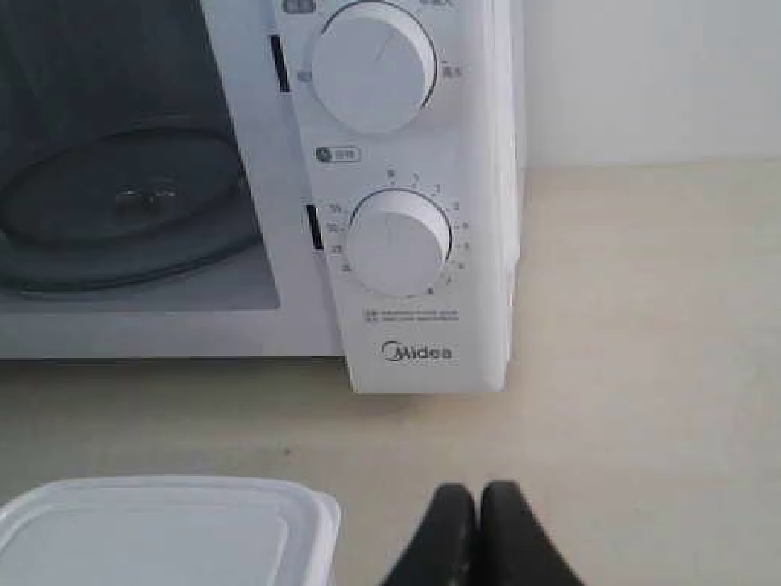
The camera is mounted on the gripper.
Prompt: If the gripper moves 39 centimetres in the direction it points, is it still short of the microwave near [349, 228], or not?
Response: No

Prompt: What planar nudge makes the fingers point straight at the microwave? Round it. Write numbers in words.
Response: Left by five centimetres, up by zero centimetres

